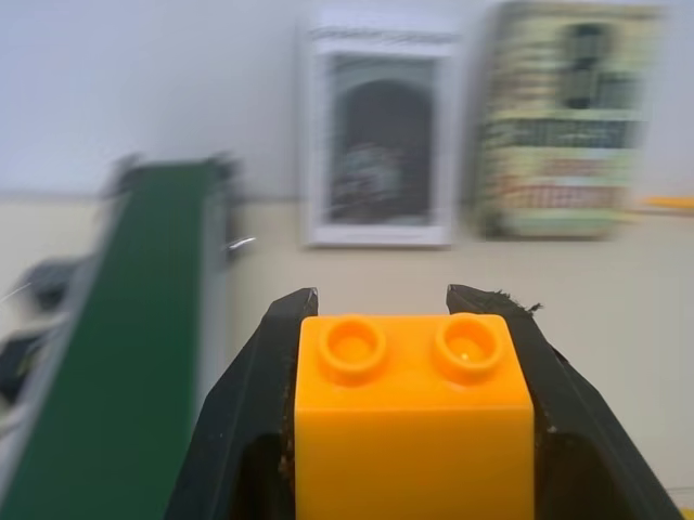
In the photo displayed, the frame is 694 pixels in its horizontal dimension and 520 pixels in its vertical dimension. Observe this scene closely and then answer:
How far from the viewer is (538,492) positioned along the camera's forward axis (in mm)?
63

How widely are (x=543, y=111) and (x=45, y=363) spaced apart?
0.48 metres

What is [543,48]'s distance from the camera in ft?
1.39

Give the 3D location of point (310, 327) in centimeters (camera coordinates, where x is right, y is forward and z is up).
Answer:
(-0.6, 7.0, -1.1)

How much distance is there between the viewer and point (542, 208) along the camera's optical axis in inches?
19.09

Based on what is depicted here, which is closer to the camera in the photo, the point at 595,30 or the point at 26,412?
the point at 26,412

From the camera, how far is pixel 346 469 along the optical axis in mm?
59

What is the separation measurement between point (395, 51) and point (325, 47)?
0.07 m

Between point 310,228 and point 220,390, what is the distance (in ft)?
1.30

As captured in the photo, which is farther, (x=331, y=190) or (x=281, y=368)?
(x=331, y=190)

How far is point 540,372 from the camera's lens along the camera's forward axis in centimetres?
6.7

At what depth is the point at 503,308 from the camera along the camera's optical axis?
0.08 metres

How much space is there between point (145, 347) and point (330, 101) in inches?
11.78

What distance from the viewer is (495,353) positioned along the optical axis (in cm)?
6.4

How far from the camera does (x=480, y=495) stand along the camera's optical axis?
0.198ft

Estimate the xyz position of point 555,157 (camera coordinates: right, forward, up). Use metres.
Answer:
(0.226, 0.461, 0.113)

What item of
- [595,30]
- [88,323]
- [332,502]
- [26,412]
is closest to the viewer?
[332,502]

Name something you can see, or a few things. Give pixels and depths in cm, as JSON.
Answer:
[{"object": "block", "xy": [413, 424], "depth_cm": 5.9}]
